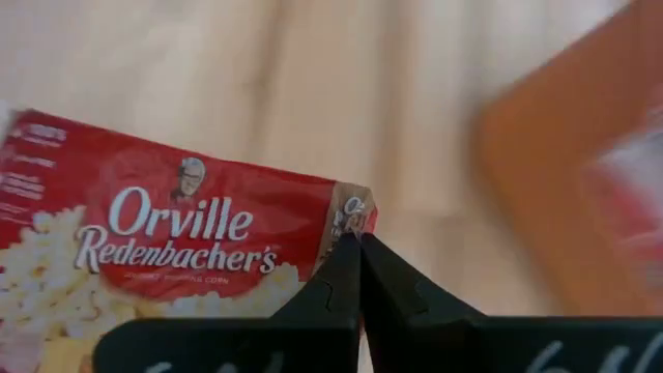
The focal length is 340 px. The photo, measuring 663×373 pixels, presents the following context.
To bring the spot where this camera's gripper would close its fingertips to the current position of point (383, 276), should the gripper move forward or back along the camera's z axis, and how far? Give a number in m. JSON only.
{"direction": "back", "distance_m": 0.033}

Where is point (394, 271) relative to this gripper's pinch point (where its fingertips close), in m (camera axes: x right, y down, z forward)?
(0.004, 0.001, -0.032)

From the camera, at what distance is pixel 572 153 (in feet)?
0.554

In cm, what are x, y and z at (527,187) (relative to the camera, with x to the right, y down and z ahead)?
(12.2, -0.1, 20.5)

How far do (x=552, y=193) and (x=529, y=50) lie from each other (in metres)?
0.148

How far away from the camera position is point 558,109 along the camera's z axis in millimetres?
175

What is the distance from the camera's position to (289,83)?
0.624ft

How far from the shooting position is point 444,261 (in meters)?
0.206

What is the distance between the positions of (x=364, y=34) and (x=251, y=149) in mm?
109

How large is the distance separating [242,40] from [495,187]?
187 mm

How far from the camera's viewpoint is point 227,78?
0.586 ft

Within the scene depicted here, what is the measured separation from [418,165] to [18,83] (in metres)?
0.206

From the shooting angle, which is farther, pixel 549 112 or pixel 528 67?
pixel 528 67

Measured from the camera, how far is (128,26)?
16.6cm

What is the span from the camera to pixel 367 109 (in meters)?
0.206

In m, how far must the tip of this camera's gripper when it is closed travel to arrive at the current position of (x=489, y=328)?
0.074

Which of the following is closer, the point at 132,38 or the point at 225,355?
the point at 225,355

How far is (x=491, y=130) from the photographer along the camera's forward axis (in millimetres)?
227

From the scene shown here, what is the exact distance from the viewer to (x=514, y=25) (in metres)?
0.270

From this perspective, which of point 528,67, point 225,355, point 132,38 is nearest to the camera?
point 225,355

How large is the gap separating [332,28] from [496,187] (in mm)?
152

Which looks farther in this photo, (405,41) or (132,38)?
(405,41)

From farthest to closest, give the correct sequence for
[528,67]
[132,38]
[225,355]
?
[528,67] → [132,38] → [225,355]

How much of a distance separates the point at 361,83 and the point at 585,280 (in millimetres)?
184

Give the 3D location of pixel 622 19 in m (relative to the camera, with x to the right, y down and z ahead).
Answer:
(0.130, -0.075, 0.148)

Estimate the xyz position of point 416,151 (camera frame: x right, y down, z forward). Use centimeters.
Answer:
(5.5, -2.3, 21.3)

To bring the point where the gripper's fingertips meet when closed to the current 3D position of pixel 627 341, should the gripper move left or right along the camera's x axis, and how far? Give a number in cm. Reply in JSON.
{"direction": "right", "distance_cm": 2.1}
